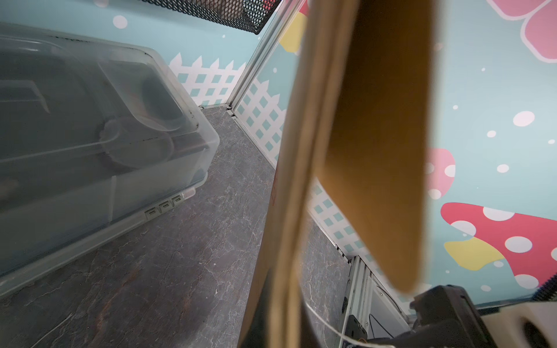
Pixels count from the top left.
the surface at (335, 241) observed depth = 30 in
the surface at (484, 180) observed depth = 19 in
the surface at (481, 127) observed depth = 18 in
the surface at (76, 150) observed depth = 7 in
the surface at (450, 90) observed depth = 18 in
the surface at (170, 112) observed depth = 10 in
